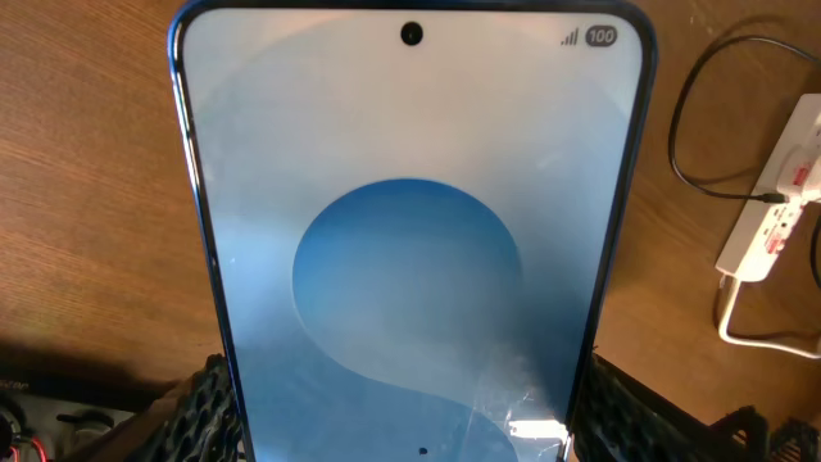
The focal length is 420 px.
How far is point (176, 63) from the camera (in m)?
0.065
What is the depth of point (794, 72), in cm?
42.1
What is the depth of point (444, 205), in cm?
7.4
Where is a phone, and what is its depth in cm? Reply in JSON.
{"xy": [412, 130], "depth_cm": 6.9}
